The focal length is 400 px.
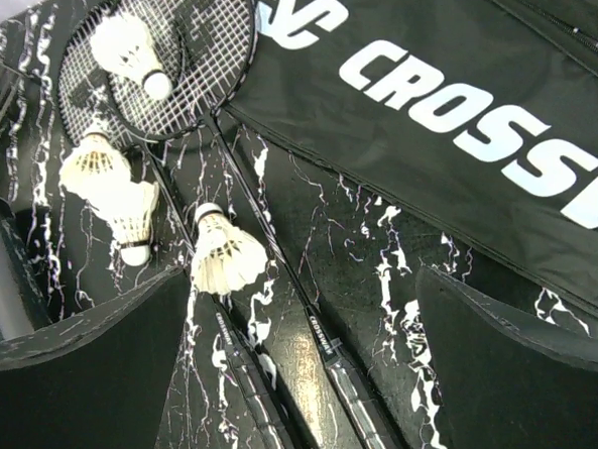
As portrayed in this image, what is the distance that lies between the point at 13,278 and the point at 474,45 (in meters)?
0.510

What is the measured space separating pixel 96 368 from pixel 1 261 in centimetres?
45.6

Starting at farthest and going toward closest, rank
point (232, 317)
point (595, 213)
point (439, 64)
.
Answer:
point (232, 317) > point (439, 64) > point (595, 213)

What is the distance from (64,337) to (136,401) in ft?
0.100

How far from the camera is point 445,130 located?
30.2cm

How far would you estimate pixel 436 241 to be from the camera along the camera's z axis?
1.004 ft

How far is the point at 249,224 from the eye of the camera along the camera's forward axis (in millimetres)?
376

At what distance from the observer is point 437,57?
0.325 metres

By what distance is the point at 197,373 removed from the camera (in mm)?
367

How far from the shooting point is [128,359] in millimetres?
100

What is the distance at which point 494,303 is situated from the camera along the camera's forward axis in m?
0.105

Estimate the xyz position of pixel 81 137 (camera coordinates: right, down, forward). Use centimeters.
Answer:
(-27.3, -10.9, 49.8)

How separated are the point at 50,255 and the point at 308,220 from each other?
13.21 inches

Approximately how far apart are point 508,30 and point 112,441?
36.0 centimetres

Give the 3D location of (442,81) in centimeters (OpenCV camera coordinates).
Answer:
(11.6, -11.6, 31.7)

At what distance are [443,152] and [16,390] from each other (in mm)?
294

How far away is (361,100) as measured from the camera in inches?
13.64

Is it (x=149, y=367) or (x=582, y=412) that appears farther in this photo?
(x=149, y=367)

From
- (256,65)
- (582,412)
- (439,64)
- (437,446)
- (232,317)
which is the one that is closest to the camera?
(582,412)

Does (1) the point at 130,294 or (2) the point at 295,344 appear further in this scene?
(2) the point at 295,344

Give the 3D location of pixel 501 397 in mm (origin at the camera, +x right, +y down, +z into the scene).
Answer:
(45, 38, 85)

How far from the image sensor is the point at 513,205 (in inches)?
10.76

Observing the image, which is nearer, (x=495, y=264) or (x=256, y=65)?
(x=495, y=264)
